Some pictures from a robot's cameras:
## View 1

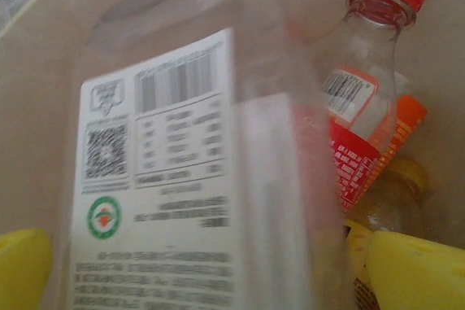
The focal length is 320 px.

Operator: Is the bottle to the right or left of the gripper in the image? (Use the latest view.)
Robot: right
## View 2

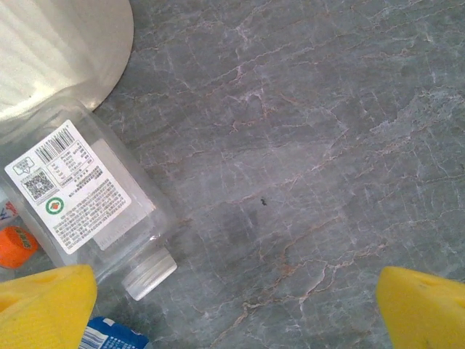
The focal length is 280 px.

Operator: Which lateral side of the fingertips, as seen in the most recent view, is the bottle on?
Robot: left
